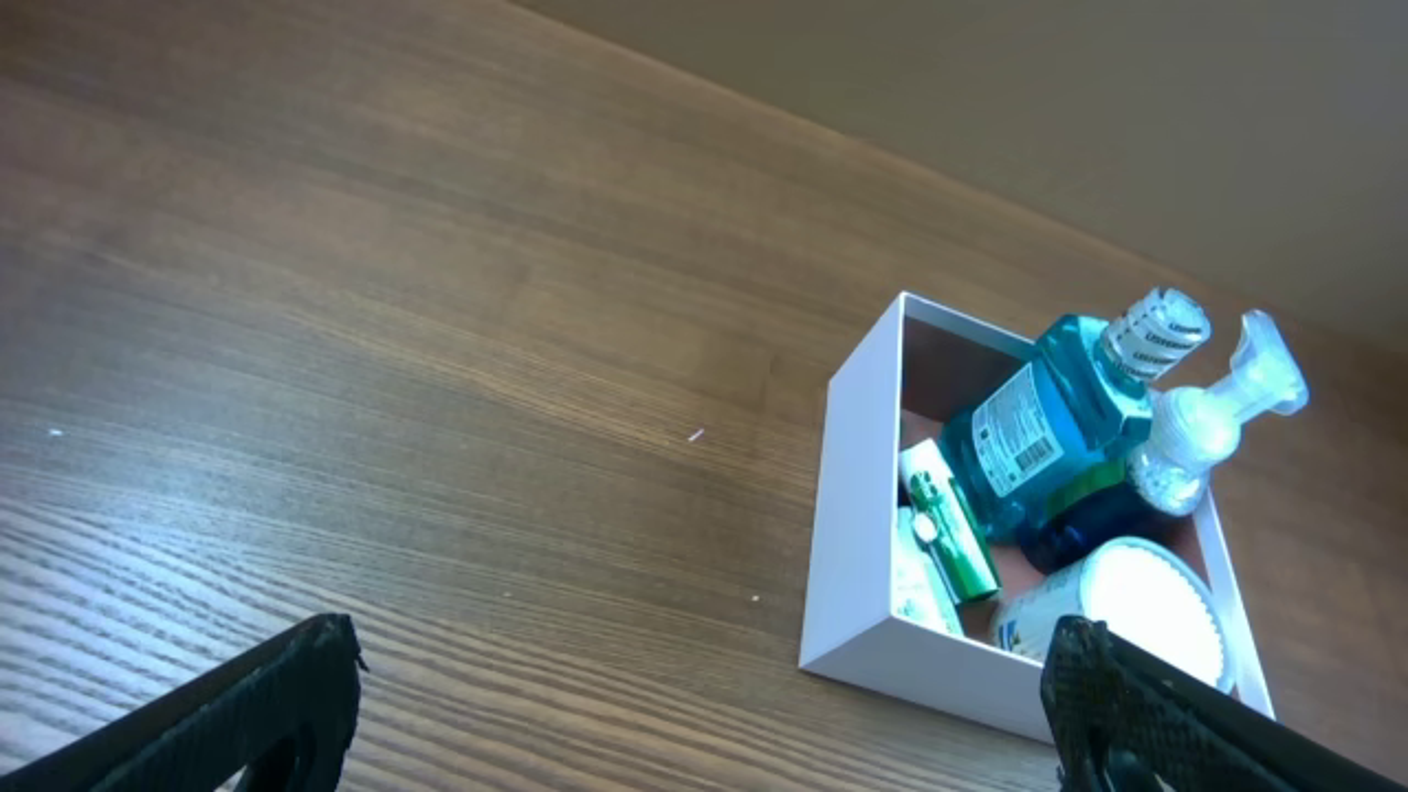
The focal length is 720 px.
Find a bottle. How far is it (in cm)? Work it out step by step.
Position in the image: (1063, 419)
Edge pixels: (1034, 347), (1121, 456)
Size in pixels = √((1121 - 1034)² + (456 - 347)²) = 139 px
Real size ≈ 7.3 cm
Depth = focal length · real size / size in pixels = 720 · 7.3 / 139 = 37.8 cm
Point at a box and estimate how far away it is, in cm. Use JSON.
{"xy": [931, 361], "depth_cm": 43.5}
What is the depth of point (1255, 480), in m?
0.550
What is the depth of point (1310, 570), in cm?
51.4
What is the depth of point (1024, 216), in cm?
66.2
